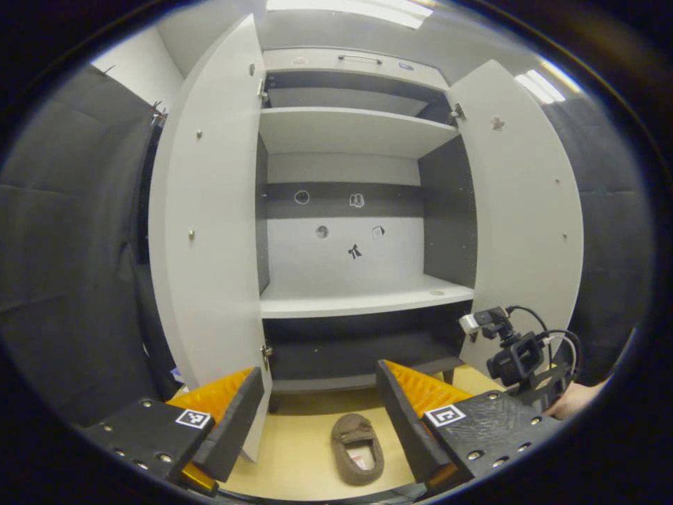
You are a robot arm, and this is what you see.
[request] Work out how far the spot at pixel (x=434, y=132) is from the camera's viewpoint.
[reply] It's roughly 17.7in from the lens.
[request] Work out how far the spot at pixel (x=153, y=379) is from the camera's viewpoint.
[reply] It's roughly 25.5in from the lens.
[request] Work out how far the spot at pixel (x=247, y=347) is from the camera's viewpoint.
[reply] It's roughly 10.5in from the lens.
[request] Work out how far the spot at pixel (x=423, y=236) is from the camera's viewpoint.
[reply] It's roughly 26.1in from the lens.
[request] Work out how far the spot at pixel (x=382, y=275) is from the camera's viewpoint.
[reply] It's roughly 25.4in from the lens.
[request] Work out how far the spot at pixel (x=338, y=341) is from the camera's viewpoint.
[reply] It's roughly 23.7in from the lens.
